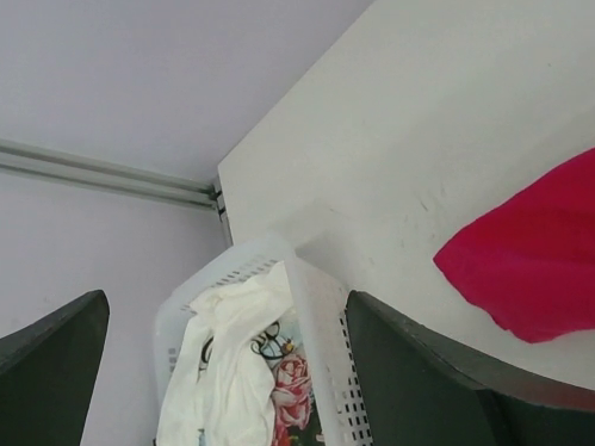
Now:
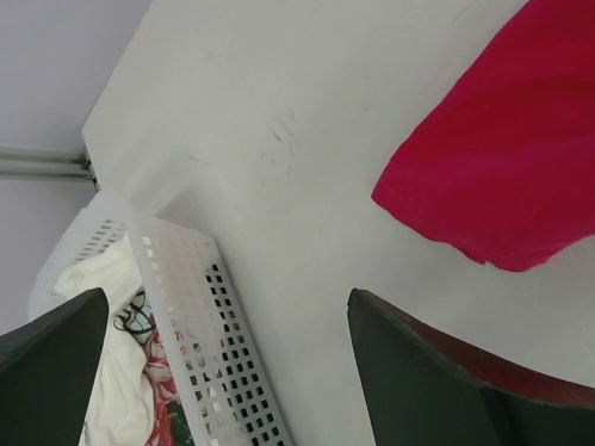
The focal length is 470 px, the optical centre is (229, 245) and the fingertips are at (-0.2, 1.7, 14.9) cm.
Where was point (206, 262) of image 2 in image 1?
[339, 306]
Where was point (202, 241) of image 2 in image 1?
[336, 286]
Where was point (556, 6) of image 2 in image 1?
out of view
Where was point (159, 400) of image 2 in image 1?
[280, 422]
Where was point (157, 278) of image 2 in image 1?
[307, 315]
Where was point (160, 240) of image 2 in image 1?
[308, 280]
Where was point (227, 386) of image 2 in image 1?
[352, 421]
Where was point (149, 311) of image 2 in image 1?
[283, 341]
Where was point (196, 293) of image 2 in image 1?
[332, 333]
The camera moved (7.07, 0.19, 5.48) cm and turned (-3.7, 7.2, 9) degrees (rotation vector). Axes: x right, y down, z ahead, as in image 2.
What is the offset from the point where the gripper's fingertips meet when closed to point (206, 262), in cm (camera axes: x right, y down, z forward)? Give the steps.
Same point in image 1: (339, 306)
Lens distortion: small
With the camera's turn undone = (339, 306) rotated by (3.7, -7.2, -9) degrees = (284, 262)
Shift in x = 284 - 206 = 78 px
Pixels from centre = 284 - 229 = 55 px
Depth = (focal length * move right - pixels from centre * move ahead) / shift = (470 * 7.07 - 55 * 5.48) / 78 = (3322.9 - 301.4) / 78 = 3021.5 / 78 = 38.7 cm
Right of the camera = (x - centre x) * depth / focal length = (206 - 229) * 38.7 / 470 = -1.9 cm
Down from the camera = (y - centre y) * depth / focal length = (262 - 245) * 38.7 / 470 = 1.4 cm
From the fingertips = (right, down, depth) - fingertips = (-1.9, 1.4, 38.7) - (-0.2, 1.7, 14.9) = (-1.7, -0.3, 23.8) cm
Would closing now pinch that exact spot? no
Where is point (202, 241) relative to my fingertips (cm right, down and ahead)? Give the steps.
Same point in image 1: (336, 286)
Lens distortion: small
With the camera's turn undone = (336, 286) rotated by (3.7, -7.2, -9) degrees = (278, 243)
Shift in x = 278 - 202 = 76 px
Pixels from centre = 278 - 229 = 49 px
Depth = (focal length * move right - pixels from centre * move ahead) / shift = (470 * 7.07 - 49 * 5.48) / 76 = (3322.9 - 268.52) / 76 = 3054.38 / 76 = 40.2 cm
Right of the camera = (x - centre x) * depth / focal length = (202 - 229) * 40.2 / 470 = -2.3 cm
Down from the camera = (y - centre y) * depth / focal length = (241 - 245) * 40.2 / 470 = -0.3 cm
From the fingertips = (right, down, depth) - fingertips = (-2.3, -0.3, 40.2) - (-0.2, 1.7, 14.9) = (-2.1, -2.0, 25.3) cm
Would closing now pinch that exact spot? no
